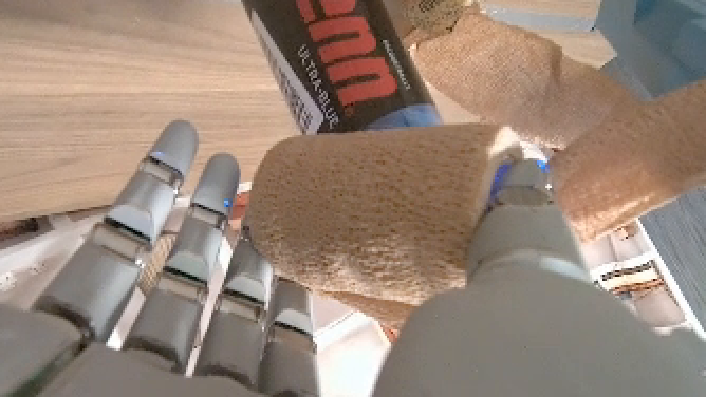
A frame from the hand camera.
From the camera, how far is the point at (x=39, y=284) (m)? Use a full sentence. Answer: In camera coordinates, the point at (x=39, y=284) has a depth of 0.389 metres.
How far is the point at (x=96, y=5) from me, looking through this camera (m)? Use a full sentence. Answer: The point at (x=96, y=5) has a depth from the camera of 0.269 metres.
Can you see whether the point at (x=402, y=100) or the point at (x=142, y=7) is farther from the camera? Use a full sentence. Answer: Ranking the point at (x=402, y=100) and the point at (x=142, y=7) by depth, the farther comes out as the point at (x=142, y=7).
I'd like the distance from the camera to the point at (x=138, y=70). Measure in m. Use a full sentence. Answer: The distance from the camera to the point at (x=138, y=70) is 0.327 metres.
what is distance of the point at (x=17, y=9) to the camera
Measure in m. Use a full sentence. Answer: The point at (x=17, y=9) has a depth from the camera of 0.242 metres.
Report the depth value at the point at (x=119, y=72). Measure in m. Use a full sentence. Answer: The camera sees the point at (x=119, y=72) at a depth of 0.319 metres.
